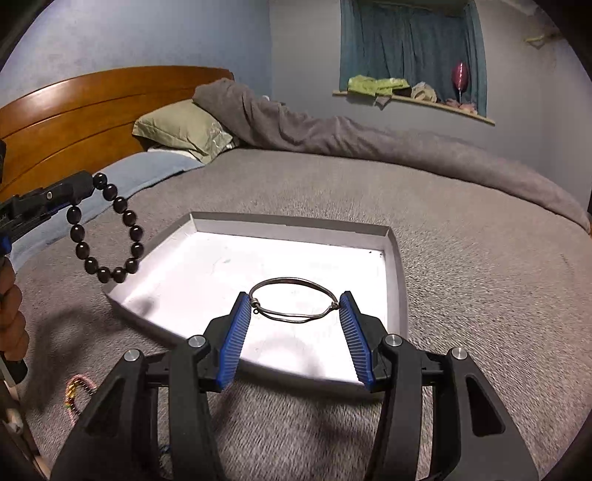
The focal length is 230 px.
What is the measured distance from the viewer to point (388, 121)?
178.2 cm

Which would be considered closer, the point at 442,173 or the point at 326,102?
the point at 442,173

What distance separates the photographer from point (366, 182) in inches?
21.05

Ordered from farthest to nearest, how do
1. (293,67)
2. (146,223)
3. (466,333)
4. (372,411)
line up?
(293,67) → (146,223) → (466,333) → (372,411)

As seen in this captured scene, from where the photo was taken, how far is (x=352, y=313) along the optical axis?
0.10 meters

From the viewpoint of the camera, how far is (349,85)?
168.8 centimetres

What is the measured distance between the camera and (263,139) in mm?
877

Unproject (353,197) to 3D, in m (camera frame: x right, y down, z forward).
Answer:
(0.125, -0.094, 0.451)

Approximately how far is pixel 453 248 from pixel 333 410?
0.28 m

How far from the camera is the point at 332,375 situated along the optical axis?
0.490 ft

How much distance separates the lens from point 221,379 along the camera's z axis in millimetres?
65

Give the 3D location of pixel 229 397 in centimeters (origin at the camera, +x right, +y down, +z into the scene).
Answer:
(-4.6, 11.2, 13.3)

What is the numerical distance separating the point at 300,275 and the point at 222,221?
14.8cm

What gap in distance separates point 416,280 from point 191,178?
648mm

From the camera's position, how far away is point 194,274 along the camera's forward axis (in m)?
0.26

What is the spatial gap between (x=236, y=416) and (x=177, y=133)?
39.26 inches

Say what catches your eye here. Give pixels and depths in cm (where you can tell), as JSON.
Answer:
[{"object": "bed", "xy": [463, 259], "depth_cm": 25.2}, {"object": "white tray", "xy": [394, 266], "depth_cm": 21.3}, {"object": "thin metal bangle", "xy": [294, 300]}, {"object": "black bead bracelet", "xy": [111, 237]}]

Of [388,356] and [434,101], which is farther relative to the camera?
[434,101]
